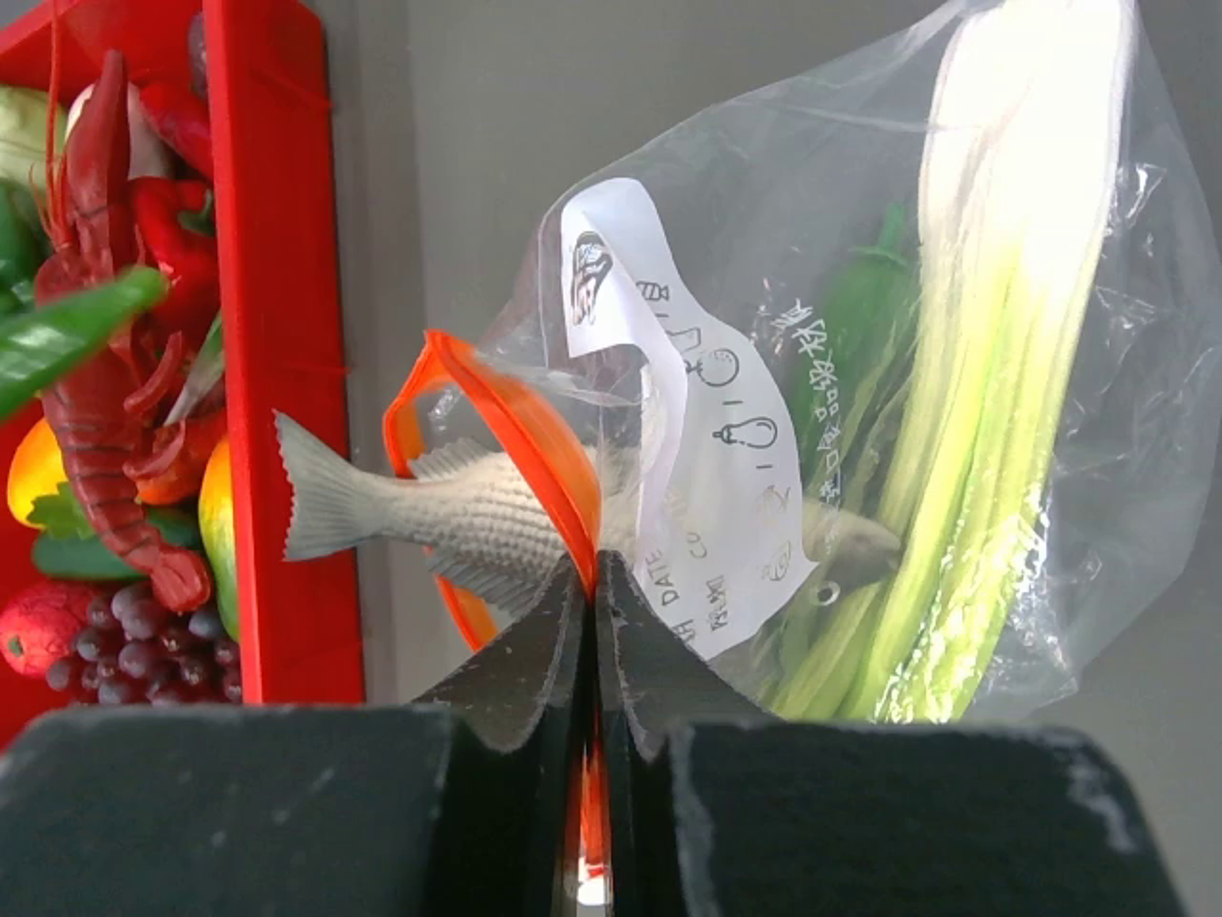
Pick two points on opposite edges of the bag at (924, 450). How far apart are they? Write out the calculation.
Real size ≈ 24.9 cm
Edges: (765, 88), (1037, 705)
Apparent size = sqrt((1037 - 765)^2 + (705 - 88)^2) = 674 px
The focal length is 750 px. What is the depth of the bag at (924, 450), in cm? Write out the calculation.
Distance from the camera = focal length * real size / apparent size = 750 * 24.9 / 674 = 27.7 cm
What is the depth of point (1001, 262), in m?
0.222
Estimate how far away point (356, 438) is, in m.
0.406
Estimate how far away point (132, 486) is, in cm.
37.2
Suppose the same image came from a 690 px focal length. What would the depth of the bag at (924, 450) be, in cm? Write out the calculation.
Distance from the camera = focal length * real size / apparent size = 690 * 24.9 / 674 = 25.5 cm
